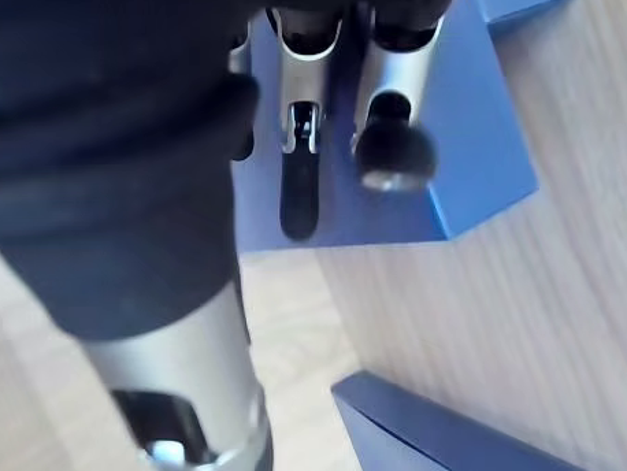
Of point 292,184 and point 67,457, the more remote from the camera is point 67,457.
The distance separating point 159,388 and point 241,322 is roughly 1.6cm.
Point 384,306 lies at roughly 27.5cm from the camera.
